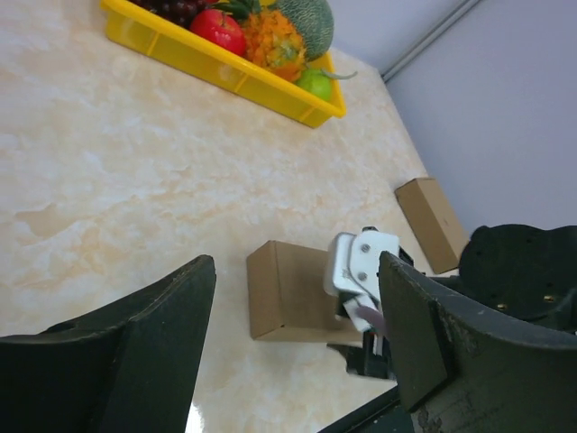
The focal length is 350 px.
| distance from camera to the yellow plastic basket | 40.1 centimeters |
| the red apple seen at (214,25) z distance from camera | 45.3 centimeters |
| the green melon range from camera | 56.0 centimeters |
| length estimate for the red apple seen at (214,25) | 6.9 centimeters |
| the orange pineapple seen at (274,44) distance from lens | 48.7 centimeters |
